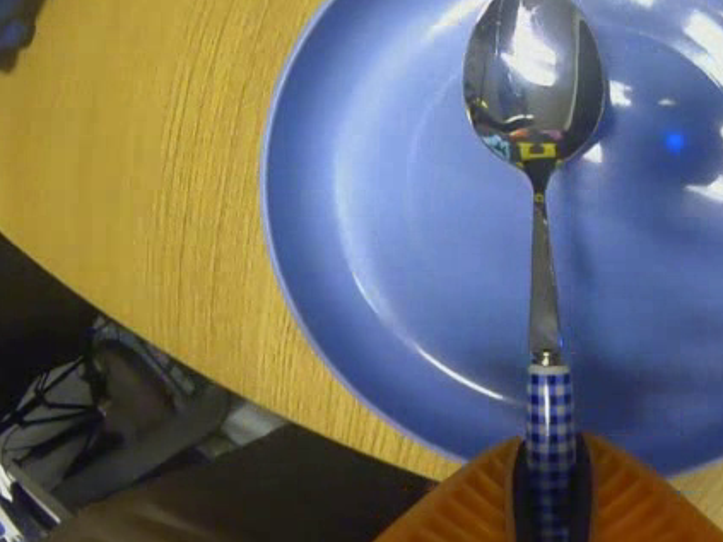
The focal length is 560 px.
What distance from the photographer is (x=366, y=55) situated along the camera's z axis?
17.1cm

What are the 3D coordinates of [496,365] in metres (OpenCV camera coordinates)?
(0.045, 0.037, 0.186)

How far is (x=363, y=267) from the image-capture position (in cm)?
19.7

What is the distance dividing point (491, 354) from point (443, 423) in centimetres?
3.2

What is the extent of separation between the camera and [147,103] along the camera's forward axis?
24.6 cm

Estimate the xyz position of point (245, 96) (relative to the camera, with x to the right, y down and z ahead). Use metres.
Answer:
(-0.052, -0.078, 0.217)

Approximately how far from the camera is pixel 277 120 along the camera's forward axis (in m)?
0.171

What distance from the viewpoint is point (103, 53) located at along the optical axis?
0.847ft

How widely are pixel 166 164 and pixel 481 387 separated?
0.176m

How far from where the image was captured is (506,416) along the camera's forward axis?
18.4 centimetres

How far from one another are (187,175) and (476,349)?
0.151 meters

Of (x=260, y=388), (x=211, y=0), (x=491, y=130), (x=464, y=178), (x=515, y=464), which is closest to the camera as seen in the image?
(x=515, y=464)

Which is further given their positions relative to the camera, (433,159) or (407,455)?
(407,455)

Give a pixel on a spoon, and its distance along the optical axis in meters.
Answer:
(535, 103), 0.140 meters

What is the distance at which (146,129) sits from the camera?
0.249m

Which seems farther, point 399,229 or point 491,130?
point 399,229

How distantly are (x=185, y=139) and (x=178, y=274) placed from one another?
0.070 m

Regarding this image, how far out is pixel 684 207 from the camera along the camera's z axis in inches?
5.85
